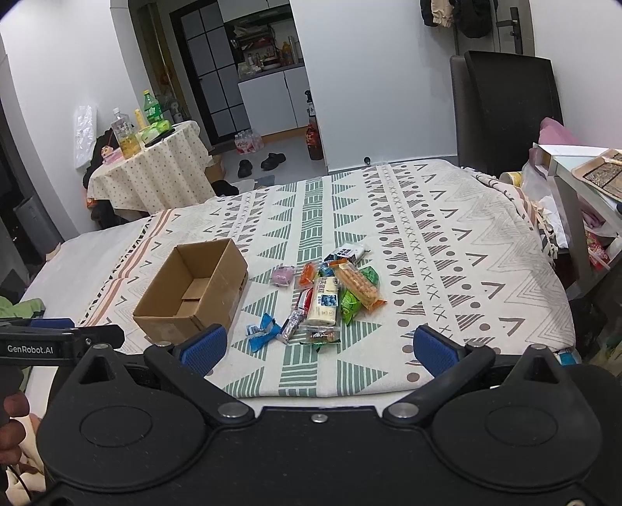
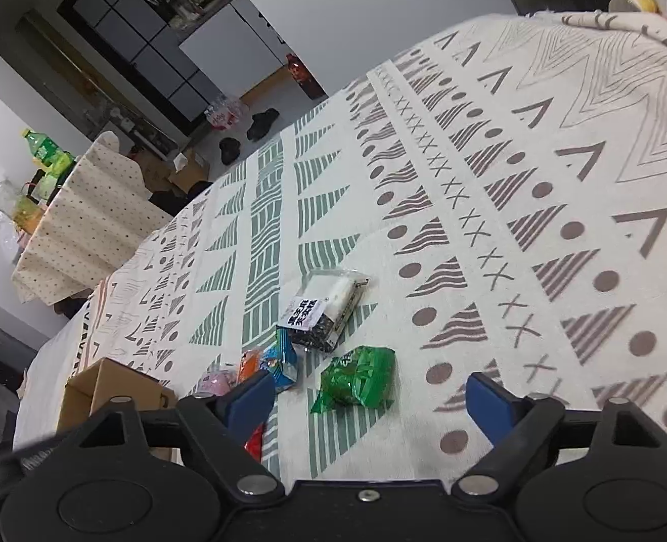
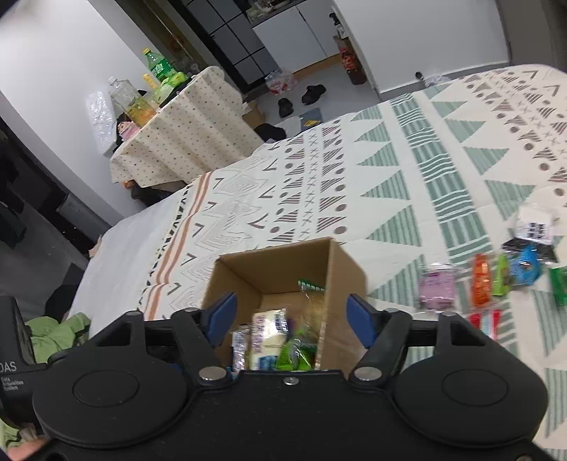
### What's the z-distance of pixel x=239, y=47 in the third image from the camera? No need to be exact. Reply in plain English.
Approximately 256 centimetres.

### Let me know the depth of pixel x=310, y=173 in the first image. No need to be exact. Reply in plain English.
It's roughly 207 centimetres from the lens.

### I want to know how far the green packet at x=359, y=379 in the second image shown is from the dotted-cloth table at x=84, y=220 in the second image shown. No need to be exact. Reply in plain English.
They're about 99 centimetres apart.

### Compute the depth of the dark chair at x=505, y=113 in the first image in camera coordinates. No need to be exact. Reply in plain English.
Looks like 66 centimetres.

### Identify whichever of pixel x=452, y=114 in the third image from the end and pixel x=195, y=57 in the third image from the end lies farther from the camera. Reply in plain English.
Probably pixel x=195, y=57 in the third image from the end.

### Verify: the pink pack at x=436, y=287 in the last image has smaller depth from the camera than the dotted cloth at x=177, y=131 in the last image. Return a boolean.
true

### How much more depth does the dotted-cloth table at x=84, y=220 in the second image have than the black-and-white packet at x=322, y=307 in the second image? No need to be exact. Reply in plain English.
The dotted-cloth table at x=84, y=220 in the second image is farther by 60 centimetres.

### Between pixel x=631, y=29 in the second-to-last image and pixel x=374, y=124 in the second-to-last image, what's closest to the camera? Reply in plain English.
Pixel x=631, y=29 in the second-to-last image, I think.

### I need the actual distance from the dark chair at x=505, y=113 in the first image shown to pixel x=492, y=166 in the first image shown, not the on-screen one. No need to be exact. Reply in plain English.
It's about 18 centimetres.

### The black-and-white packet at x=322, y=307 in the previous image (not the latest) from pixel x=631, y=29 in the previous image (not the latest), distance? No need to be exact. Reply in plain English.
Roughly 39 centimetres in a straight line.

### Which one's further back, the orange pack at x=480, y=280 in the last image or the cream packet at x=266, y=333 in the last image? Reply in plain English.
I'd go with the cream packet.

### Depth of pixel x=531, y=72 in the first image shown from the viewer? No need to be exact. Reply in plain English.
It's about 60 centimetres away.

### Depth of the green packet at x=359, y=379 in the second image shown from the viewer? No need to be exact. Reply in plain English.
Roughly 23 centimetres from the viewpoint.

